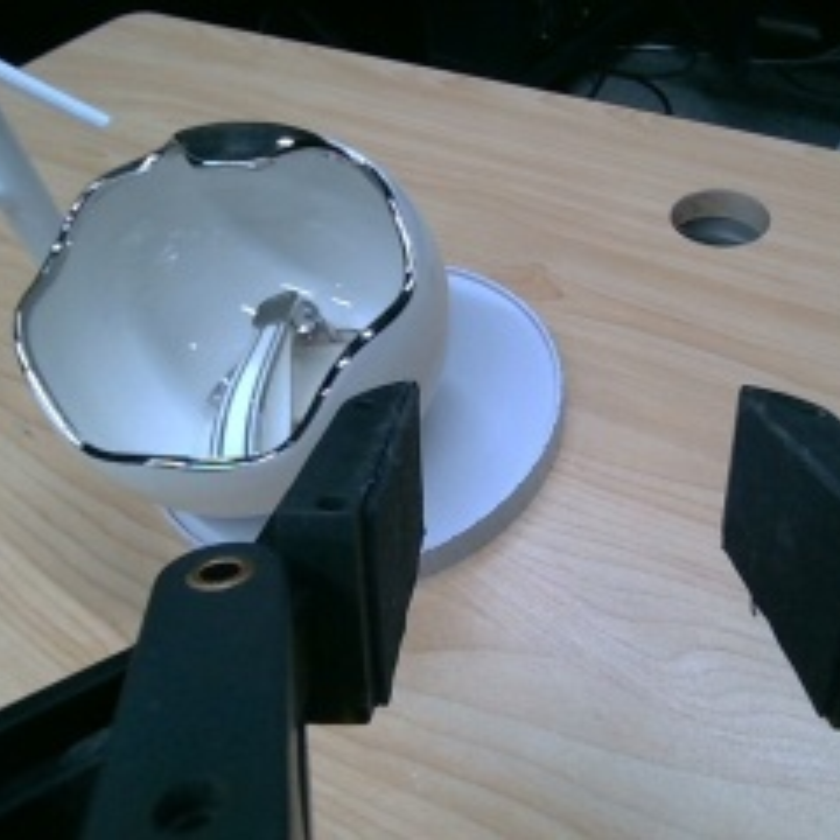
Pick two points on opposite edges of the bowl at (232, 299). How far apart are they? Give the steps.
Real span ≈ 12.8 cm
Opposite edges: (58, 427), (409, 196)
Apparent span = sqrt((409 - 58)^2 + (427 - 196)^2) = 420 px
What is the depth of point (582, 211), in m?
0.400
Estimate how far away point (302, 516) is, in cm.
7.3
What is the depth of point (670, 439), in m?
0.298
